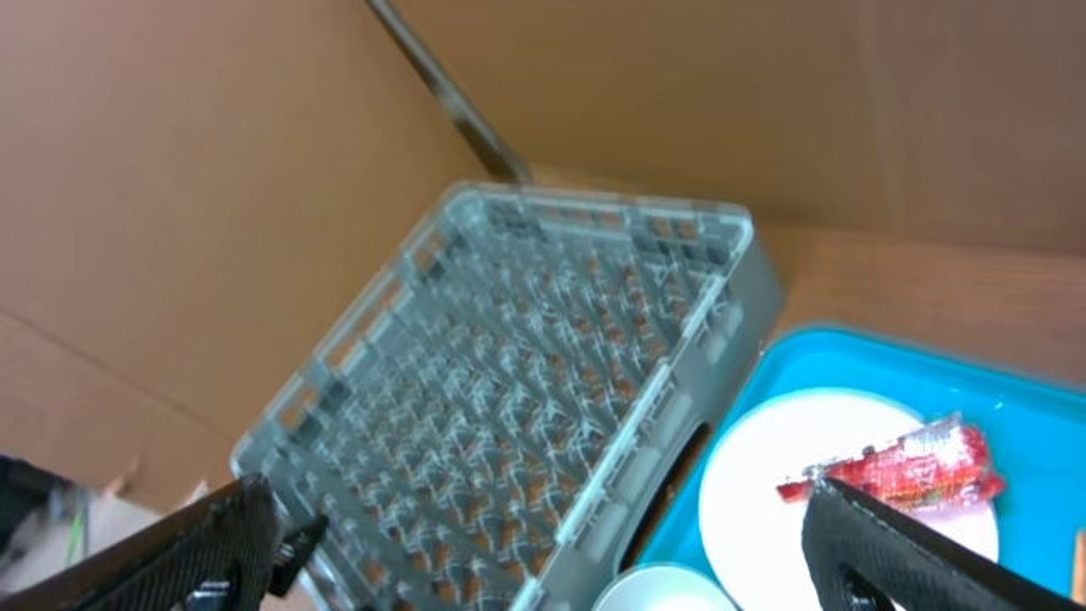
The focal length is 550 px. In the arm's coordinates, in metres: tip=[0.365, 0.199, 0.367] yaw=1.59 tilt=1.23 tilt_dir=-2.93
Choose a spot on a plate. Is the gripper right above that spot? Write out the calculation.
Plate: at (808, 426)
Spot straight below the gripper: below the picture
Error right in the picture ≈ 0.047 m
Error up in the picture ≈ 0.190 m
Picture right, in the arm's axes = (cos(yaw), sin(yaw)) = (cos(1.59), sin(1.59)) = (-0.019, 1.000)
Picture up, in the arm's axes = (-sin(yaw), cos(yaw)) = (-1.000, -0.019)
Move = error right × picture right + error up × picture up = 0.047 × (-0.019, 1.000) + 0.190 × (-1.000, -0.019) = (-0.191, 0.043) m
Goal = tip + move = (0.365, 0.199) + (-0.191, 0.043) = (0.174, 0.242) m
Length of the move = √((-0.191)² + 0.043²) = 0.196 m
Lined up (within 0.02 m)? 0.196 ≥ 0.02, so no
